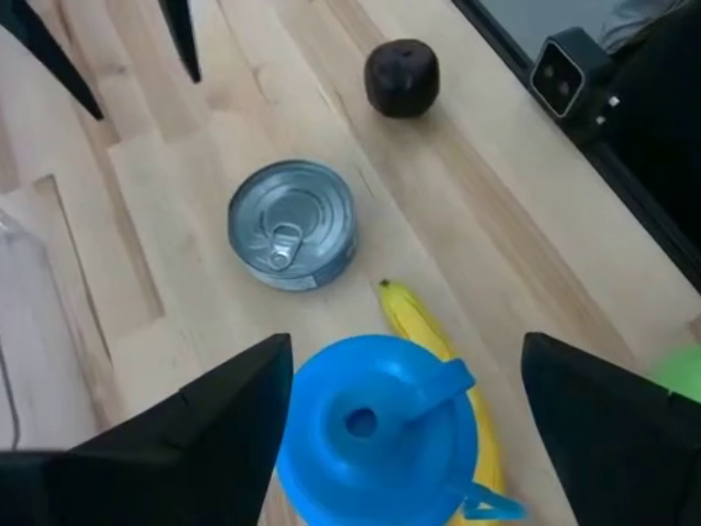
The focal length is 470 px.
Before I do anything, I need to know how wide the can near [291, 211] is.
8.3 cm
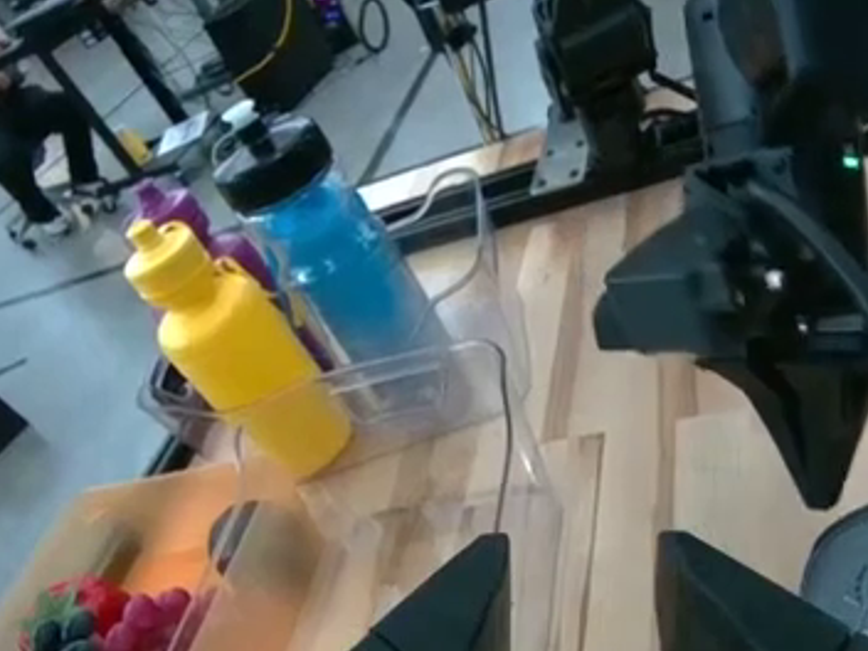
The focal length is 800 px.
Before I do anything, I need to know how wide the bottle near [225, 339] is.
7.0 cm
